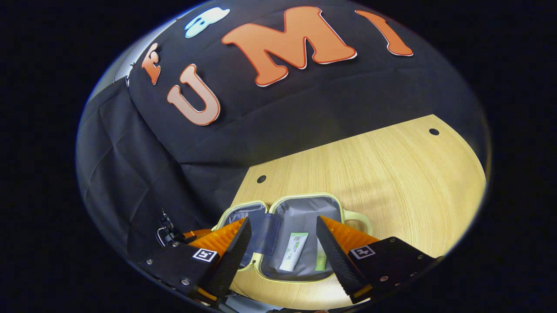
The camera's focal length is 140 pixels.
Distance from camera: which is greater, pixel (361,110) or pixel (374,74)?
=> pixel (361,110)
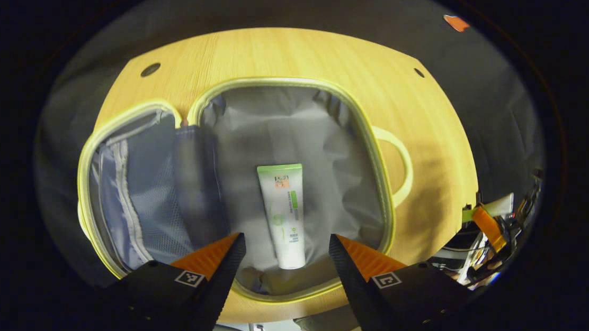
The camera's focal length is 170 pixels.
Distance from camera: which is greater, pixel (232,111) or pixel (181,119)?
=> pixel (232,111)
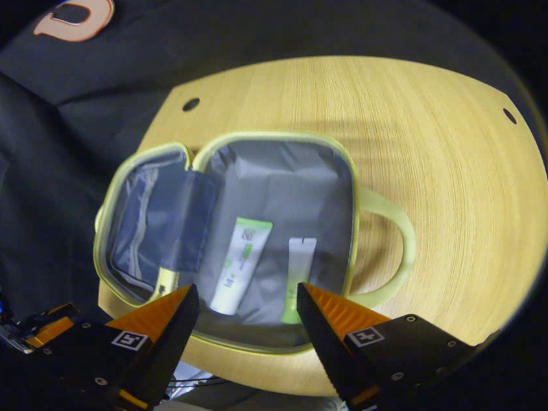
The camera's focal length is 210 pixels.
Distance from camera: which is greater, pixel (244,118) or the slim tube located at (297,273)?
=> pixel (244,118)
